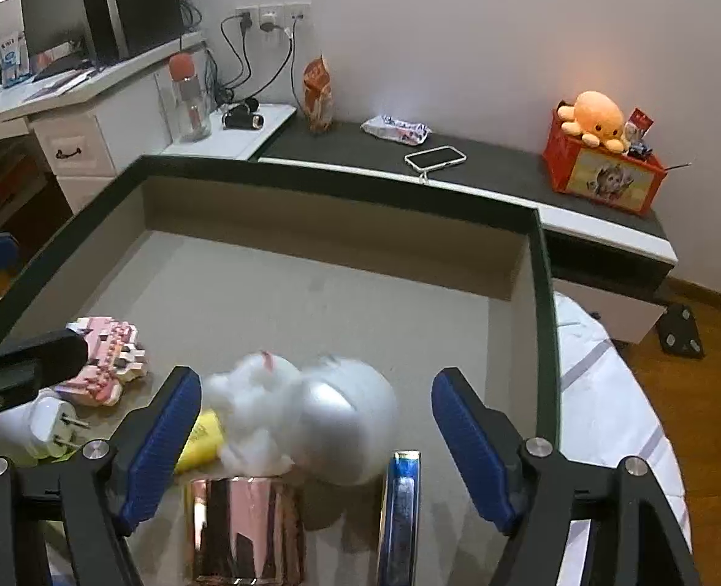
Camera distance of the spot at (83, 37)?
Around 81.0 cm
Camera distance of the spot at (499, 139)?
Around 103.5 cm
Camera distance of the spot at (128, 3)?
Around 62.9 cm
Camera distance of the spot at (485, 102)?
Around 96.2 cm
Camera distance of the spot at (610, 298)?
Around 85.4 cm
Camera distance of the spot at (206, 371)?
Around 18.8 cm
